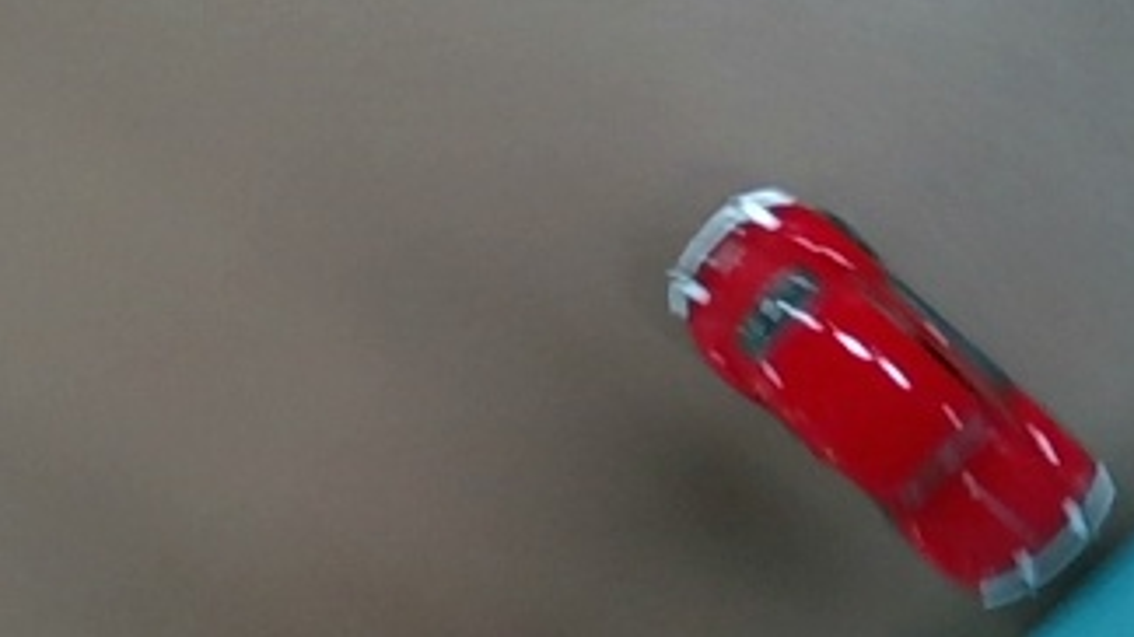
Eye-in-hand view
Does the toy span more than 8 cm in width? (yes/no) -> no
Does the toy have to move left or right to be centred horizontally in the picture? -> left
